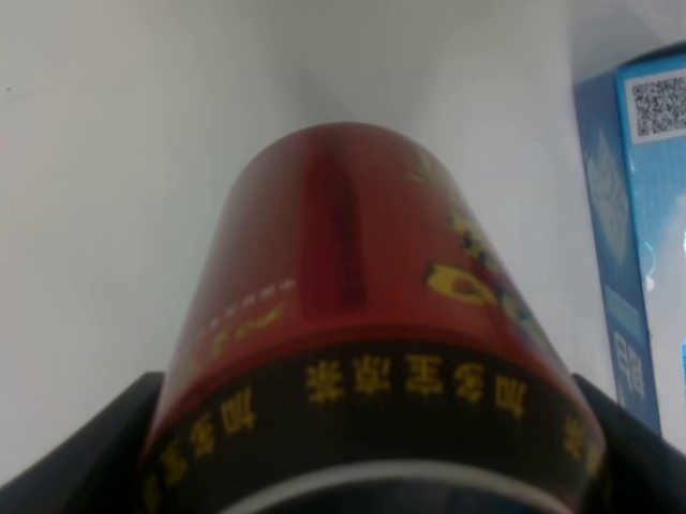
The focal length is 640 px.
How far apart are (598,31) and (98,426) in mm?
203

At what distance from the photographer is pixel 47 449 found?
0.085m

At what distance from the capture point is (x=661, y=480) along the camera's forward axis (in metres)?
0.101

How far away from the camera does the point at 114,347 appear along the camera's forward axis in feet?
0.811

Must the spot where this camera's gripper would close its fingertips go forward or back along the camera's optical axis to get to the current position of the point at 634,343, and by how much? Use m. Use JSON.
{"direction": "forward", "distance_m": 0.085}

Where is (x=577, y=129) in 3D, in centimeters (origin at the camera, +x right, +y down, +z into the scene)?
(8.2, -4.6, 22.5)

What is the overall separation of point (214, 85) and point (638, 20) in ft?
0.480

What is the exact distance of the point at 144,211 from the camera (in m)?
0.237

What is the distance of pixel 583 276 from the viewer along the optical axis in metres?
0.232

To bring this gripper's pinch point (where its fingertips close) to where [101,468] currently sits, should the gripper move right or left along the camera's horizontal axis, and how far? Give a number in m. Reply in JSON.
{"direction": "left", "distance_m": 0.038}

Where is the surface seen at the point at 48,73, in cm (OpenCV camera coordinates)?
(-10.4, -6.7, 23.2)

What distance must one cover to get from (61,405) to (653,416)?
219 millimetres

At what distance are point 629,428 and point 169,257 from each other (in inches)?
6.86

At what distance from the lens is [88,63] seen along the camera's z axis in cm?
23.0

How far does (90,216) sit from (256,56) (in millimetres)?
84

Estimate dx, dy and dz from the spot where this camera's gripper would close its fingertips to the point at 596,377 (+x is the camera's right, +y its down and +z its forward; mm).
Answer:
(89, 12, 119)

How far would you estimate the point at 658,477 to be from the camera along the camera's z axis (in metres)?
0.102

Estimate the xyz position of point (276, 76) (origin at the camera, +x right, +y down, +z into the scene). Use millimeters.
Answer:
(-23, -65, 229)

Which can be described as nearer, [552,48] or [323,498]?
[323,498]

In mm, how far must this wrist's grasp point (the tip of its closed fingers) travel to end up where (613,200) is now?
121

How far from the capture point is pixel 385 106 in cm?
22.8

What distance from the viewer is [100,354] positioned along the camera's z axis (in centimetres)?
24.8

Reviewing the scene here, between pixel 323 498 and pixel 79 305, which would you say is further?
pixel 79 305

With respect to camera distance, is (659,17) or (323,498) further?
(659,17)

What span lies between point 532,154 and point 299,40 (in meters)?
0.091
